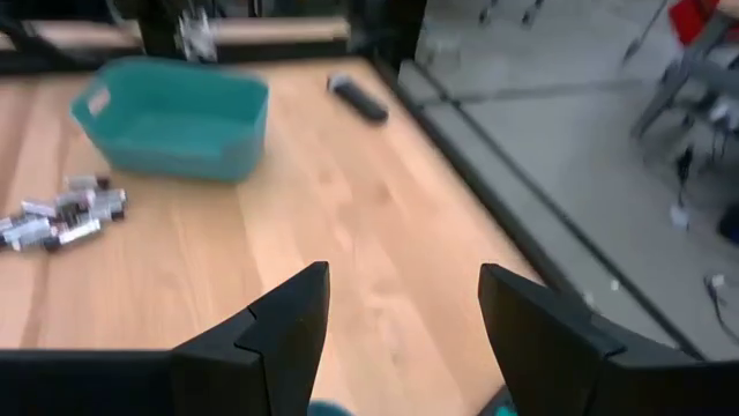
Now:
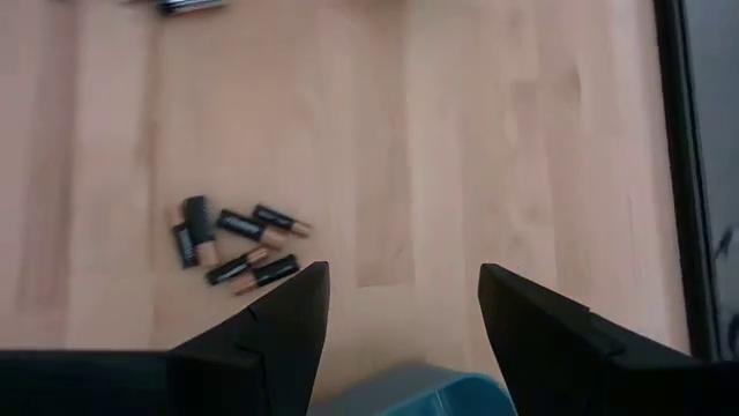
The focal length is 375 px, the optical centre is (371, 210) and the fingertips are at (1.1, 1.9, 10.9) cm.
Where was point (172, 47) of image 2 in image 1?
[56, 272]
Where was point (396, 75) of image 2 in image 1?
[239, 235]
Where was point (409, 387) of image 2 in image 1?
out of view
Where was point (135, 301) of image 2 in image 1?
out of view
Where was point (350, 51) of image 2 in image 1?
[201, 232]
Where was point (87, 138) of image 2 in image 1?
out of view
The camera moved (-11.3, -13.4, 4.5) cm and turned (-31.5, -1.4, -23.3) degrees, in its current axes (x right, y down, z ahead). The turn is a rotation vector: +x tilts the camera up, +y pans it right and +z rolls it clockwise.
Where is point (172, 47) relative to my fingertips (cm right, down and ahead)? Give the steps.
Same point in image 1: (56, 272)
Lens distortion: small
Without the rotation = (56, 272) rotated by (31.5, 1.4, 23.3) degrees = (67, -91)
Shift in y = -91 - 47 = -138 px
Pixels from centre = -91 - 210 = -301 px
Depth = (focal length * move down - pixels from centre * move ahead) / shift = (375 * (-13.4) - (-301) * 4.5) / (-138) = (-5025 - (-1354.5)) / (-138) = -3670.5 / (-138) = 26.6 cm
Right of the camera: about -14.3 cm
Down from the camera: about -11.7 cm
Offset = (right, down, depth) - fingertips = (-14.3, -11.7, 26.6) - (1.1, 1.9, 10.9) = (-15.4, -13.6, 15.7) cm
If I closed now, would that point be between the fingertips? no
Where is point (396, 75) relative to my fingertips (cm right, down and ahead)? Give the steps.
Same point in image 1: (239, 235)
Lens distortion: small
Without the rotation = (239, 235) rotated by (31.5, 1.4, 23.3) degrees = (276, -46)
Shift in y = -46 - 75 = -121 px
Pixels from centre = -46 - 210 = -256 px
Depth = (focal length * move down - pixels from centre * move ahead) / shift = (375 * (-13.4) - (-256) * 4.5) / (-121) = (-5025 - (-1152)) / (-121) = -3873 / (-121) = 32.0 cm
Right of the camera = (x - centre x) * depth / focal length = (396 - 371) * 32.0 / 375 = 2.1 cm
Down from the camera = (y - centre y) * depth / focal length = (75 - 210) * 32.0 / 375 = -11.5 cm
Offset = (right, down, depth) - fingertips = (2.1, -11.5, 32.0) - (1.1, 1.9, 10.9) = (1.0, -13.4, 21.1) cm
If I closed now, would that point be between the fingertips? no
